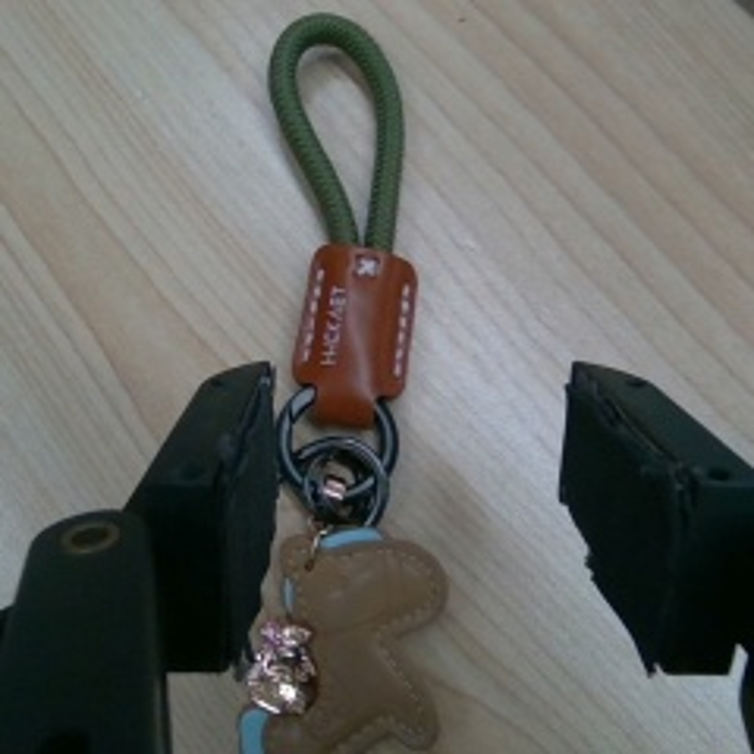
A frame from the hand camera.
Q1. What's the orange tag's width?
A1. I'd say 24 mm.

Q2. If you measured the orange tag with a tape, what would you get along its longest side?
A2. 40 mm, roughly.

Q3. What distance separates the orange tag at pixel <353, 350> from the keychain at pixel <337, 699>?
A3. Around 73 mm, point to point.

